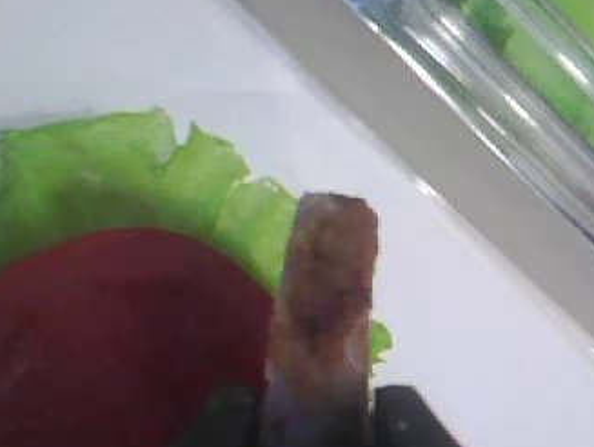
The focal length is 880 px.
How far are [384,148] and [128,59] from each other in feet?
0.243

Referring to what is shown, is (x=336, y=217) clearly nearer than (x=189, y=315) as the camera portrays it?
Yes

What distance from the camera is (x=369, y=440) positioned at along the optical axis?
0.109m

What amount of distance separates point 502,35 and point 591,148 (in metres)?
0.039

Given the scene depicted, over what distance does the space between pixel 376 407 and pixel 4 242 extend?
10.1cm

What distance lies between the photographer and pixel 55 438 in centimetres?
17.2

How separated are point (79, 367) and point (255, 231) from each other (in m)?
0.051

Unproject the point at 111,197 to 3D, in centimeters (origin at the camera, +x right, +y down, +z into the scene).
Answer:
(-3.9, -0.6, 19.1)

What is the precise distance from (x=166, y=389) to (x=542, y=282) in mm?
133

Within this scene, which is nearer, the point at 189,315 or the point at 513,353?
the point at 189,315

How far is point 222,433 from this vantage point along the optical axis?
0.100 m

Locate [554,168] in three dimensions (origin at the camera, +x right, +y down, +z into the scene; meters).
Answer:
(0.066, -0.014, 0.228)

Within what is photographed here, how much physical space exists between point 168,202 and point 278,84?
5.4 cm

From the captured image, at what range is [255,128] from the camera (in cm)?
22.8

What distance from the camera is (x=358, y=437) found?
10.9 centimetres

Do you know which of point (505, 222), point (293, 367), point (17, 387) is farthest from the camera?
point (505, 222)

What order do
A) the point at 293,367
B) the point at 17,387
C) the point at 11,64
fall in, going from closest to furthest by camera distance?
the point at 293,367
the point at 17,387
the point at 11,64

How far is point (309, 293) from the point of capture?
114mm

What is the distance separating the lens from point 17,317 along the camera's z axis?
6.79 inches

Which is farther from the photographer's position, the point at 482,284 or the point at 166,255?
the point at 482,284

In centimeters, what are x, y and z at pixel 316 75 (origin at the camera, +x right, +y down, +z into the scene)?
(0.5, -3.9, 23.7)

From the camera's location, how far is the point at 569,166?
0.736 ft

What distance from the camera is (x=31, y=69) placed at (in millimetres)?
204
